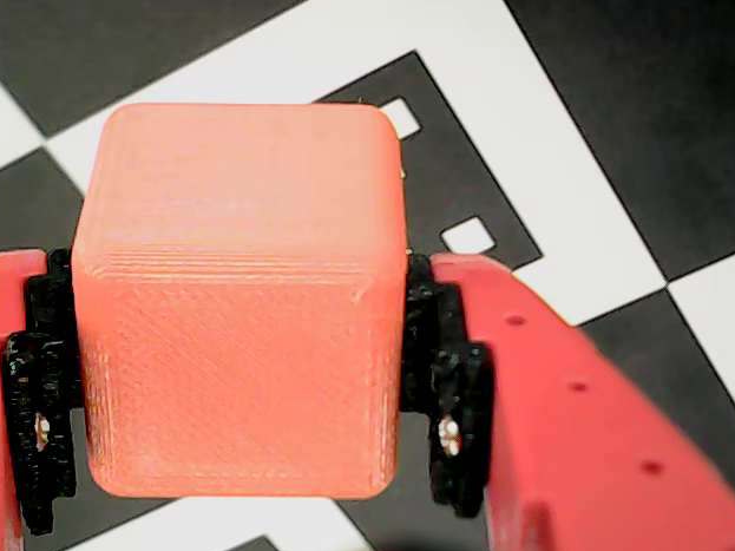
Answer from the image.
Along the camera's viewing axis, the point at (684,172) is 13.9 cm out.
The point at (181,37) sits 13.0 cm from the camera.
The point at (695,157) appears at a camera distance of 13.8 cm.
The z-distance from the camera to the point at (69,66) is 13.2 cm.
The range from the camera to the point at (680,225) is 14.3 cm.
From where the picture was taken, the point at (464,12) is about 12.9 cm away.
